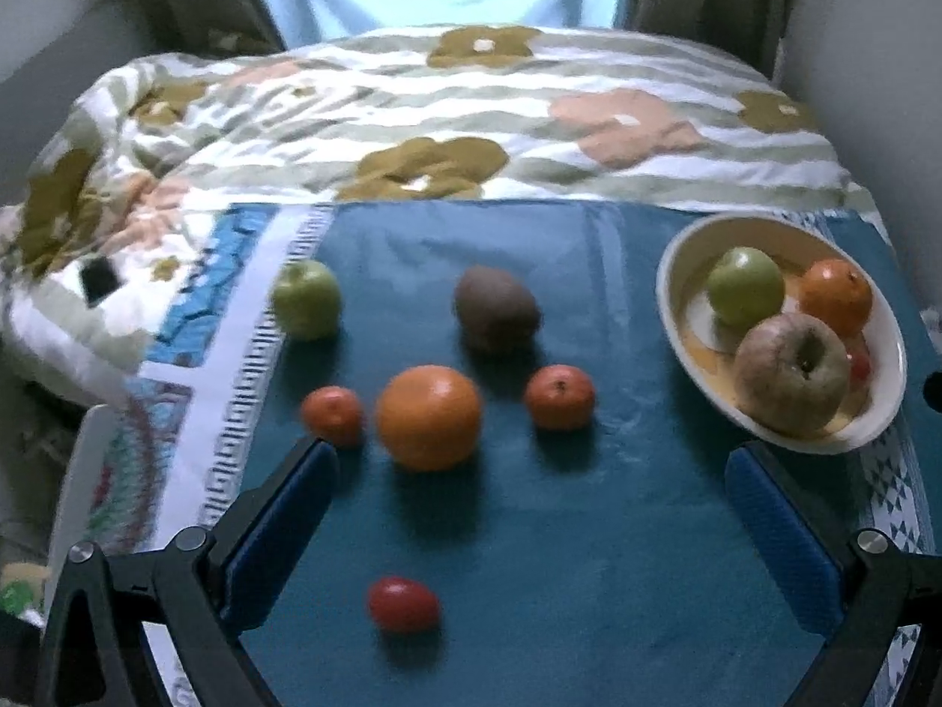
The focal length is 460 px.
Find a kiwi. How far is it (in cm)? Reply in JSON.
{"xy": [496, 309], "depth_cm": 27.0}
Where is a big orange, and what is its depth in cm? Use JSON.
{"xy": [429, 417], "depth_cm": 21.4}
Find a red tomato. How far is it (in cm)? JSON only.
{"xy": [402, 605], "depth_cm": 17.5}
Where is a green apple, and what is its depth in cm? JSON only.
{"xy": [306, 299], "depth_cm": 26.1}
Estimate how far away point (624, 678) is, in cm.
17.1
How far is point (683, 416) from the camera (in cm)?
26.4
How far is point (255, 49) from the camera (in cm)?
117.7
